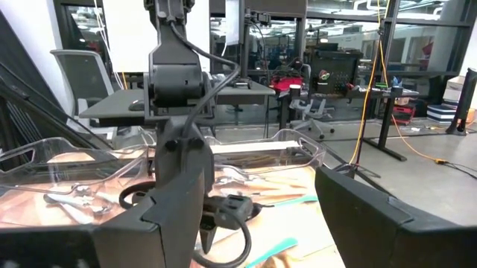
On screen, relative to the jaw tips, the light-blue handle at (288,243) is lower.
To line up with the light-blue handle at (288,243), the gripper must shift right.
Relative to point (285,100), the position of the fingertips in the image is lower.
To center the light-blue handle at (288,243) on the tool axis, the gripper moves 65mm right and 257mm down.
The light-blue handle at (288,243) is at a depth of 400mm.
